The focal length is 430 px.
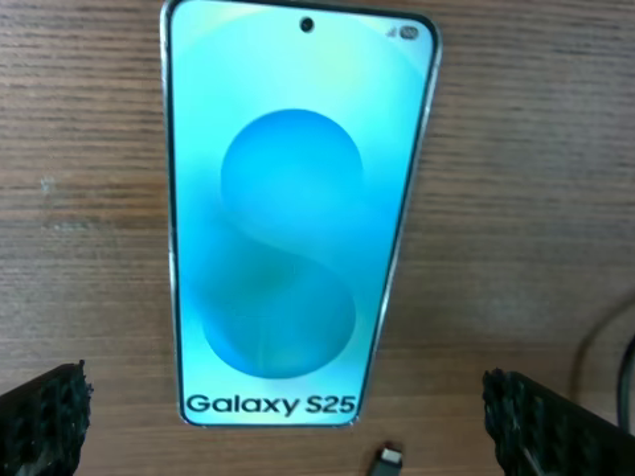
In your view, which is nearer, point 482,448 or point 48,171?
point 48,171

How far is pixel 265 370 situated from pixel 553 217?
0.378 ft

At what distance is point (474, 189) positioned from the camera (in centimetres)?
14.4

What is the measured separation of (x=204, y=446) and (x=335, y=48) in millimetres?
162

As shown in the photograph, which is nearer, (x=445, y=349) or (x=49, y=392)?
(x=49, y=392)

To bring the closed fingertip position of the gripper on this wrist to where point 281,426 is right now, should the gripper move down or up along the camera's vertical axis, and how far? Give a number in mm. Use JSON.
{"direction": "down", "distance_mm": 44}

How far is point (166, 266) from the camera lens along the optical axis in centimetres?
14.0

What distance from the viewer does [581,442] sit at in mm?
71

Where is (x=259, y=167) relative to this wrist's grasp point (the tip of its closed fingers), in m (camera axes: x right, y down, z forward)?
(-0.011, -0.054, 0.027)

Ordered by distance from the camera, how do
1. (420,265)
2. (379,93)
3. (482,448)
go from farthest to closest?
(482,448), (420,265), (379,93)

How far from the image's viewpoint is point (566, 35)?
12.7 centimetres

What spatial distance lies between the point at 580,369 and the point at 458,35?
0.15m

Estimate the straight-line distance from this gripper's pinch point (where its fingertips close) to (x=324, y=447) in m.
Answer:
0.11

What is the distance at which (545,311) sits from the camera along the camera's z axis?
172mm

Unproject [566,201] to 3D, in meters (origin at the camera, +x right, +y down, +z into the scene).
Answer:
(0.086, -0.013, 0.151)

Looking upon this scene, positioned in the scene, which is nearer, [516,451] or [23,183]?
[516,451]

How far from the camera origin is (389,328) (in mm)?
165

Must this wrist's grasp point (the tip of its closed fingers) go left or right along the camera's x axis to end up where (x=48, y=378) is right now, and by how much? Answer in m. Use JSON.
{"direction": "left", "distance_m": 0.047}

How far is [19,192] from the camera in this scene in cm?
12.2

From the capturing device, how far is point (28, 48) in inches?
4.22

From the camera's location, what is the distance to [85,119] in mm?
117

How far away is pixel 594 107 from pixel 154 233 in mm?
144

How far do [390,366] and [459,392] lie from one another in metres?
0.04

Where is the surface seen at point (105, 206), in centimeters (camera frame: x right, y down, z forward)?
(-6.5, -1.0, 12.8)

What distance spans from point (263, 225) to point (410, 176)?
4.7cm

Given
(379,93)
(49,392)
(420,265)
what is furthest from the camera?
(420,265)

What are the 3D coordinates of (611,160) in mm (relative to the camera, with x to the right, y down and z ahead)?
(98, -26, 147)
